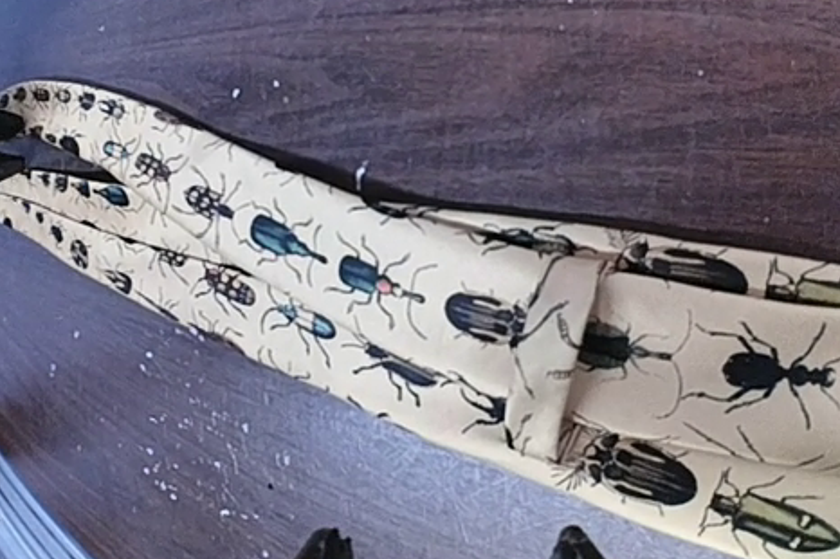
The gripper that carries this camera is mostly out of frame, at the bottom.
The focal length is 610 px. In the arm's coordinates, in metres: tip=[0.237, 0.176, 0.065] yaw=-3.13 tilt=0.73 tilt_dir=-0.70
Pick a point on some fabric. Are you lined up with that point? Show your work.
Fabric: pixel (792, 413)
Where the gripper would land if lowered straight down: (558, 473)
Gap right in the picture ≈ 0.051 m
Gap up in the picture ≈ 0.016 m
Picture right, in the arm's axes = (cos(yaw), sin(yaw)) = (cos(-3.13), sin(-3.13)) = (-1.000, -0.012)
Picture up, in the arm's axes = (-sin(yaw), cos(yaw)) = (0.012, -1.000)
Move = gap right × picture right + gap up × picture up = 0.051 × (-1.000, -0.012) + 0.016 × (0.012, -1.000) = (-0.051, -0.017) m
Goal = tip + move = (0.237, 0.176) + (-0.051, -0.017) = (0.186, 0.159) m
Length of the move = √((-0.051)² + (-0.017)²) = 0.054 m
Lined up (within 0.02 m)? 0.054 ≥ 0.02, so no
